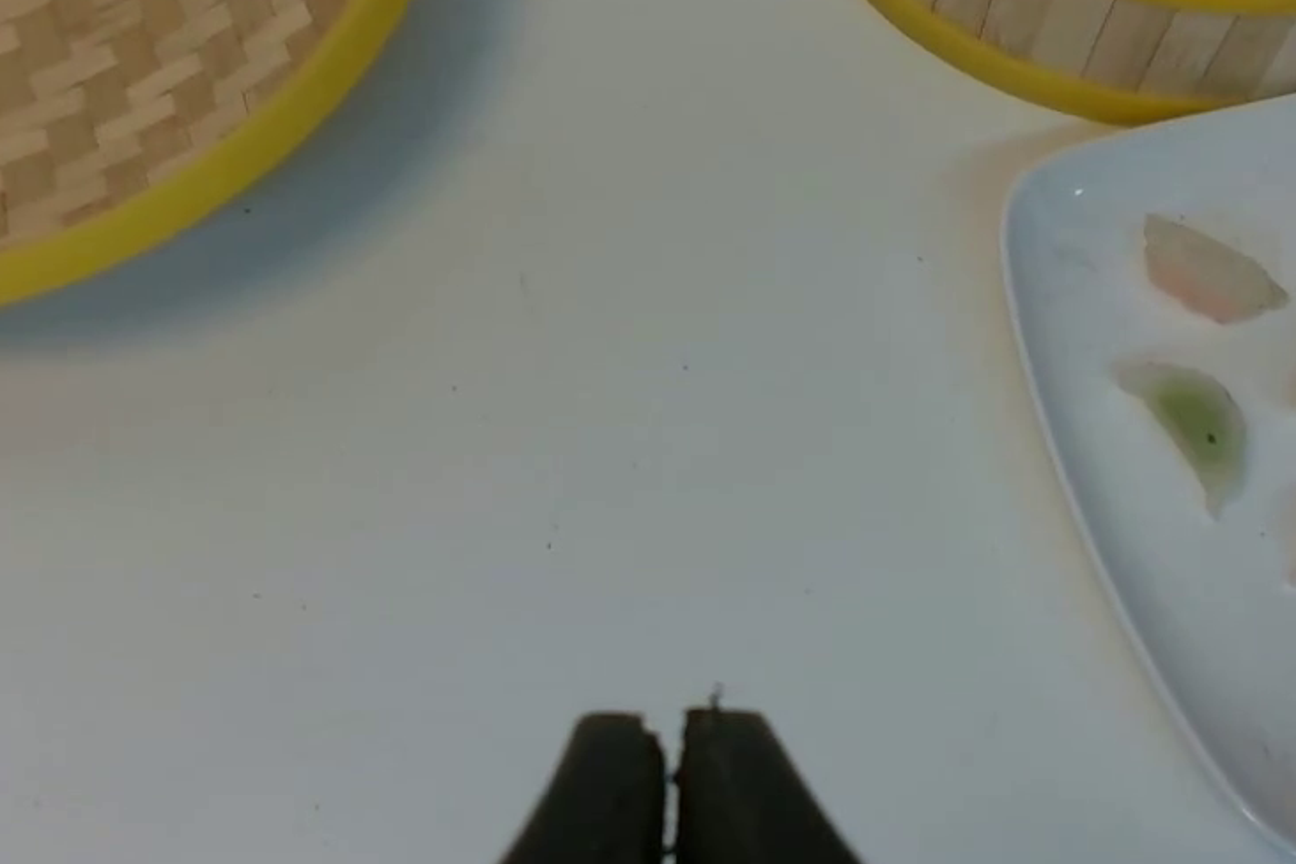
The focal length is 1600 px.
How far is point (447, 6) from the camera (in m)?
0.55
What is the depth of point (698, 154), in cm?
52.5
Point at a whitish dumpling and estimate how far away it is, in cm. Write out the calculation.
Position in the image: (1204, 273)
Endpoints: (1144, 245), (1273, 309)
Apparent span = √((1273 - 1144)² + (309 - 245)²) = 144 px
Physical span ≈ 4.3 cm
Depth = focal length × physical span / apparent span = 1600 × 4.3 / 144 = 47.8 cm
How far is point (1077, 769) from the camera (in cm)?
43.7
